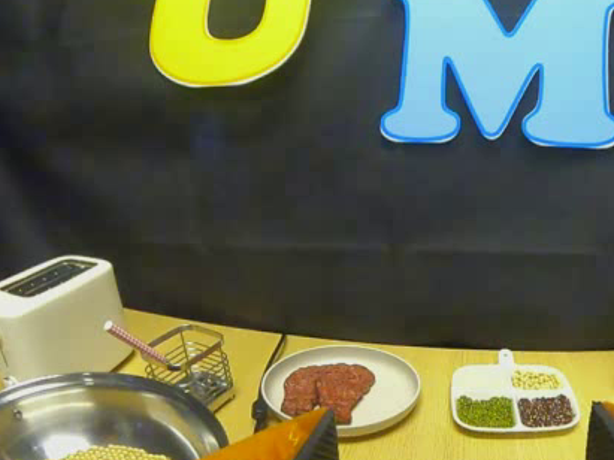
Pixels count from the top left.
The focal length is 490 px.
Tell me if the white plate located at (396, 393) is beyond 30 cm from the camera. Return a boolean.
true

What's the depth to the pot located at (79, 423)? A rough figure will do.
43 cm

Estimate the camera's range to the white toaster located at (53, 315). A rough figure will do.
57 cm

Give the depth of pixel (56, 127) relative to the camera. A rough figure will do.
83 cm

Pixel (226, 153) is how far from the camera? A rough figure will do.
79 cm

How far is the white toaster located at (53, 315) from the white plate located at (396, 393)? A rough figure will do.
47 cm

